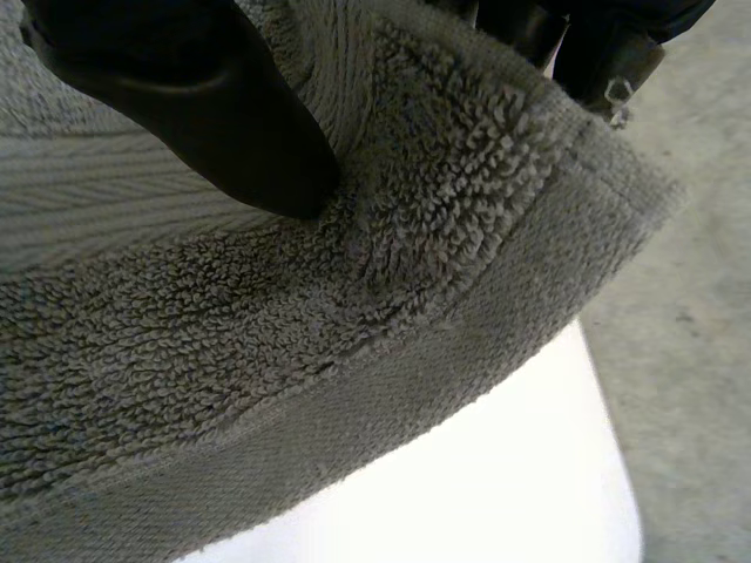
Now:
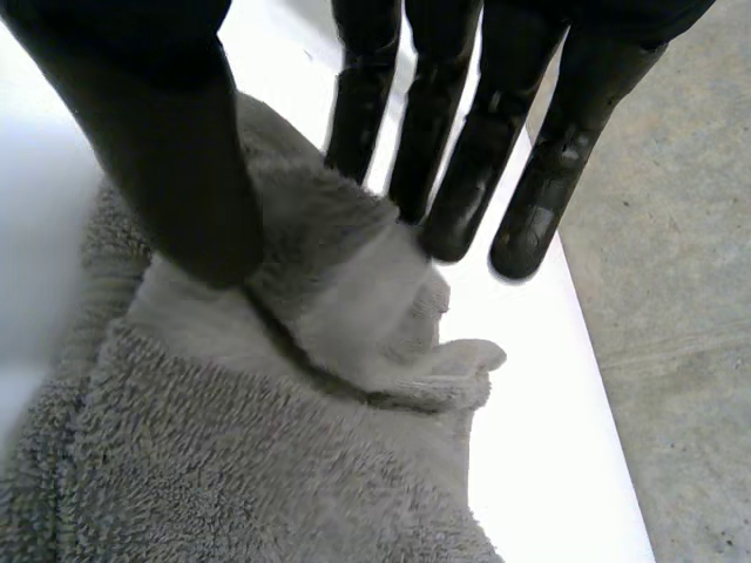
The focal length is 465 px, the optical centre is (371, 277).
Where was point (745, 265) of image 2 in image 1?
out of view
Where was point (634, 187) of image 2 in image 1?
out of view
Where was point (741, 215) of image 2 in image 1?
out of view
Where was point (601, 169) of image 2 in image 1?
out of view
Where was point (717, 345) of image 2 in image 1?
out of view
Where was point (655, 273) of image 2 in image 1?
out of view
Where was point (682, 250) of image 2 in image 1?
out of view
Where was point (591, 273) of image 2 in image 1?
out of view
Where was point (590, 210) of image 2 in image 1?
out of view
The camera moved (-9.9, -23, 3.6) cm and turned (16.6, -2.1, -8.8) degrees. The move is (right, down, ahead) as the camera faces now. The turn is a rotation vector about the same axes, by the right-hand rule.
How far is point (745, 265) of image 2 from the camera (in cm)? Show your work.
Match in image 1: out of view, so can't triangulate
Depth ~ 54.3 cm
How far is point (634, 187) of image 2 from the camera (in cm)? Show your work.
Match in image 1: out of view, so can't triangulate
Depth ~ 64.6 cm
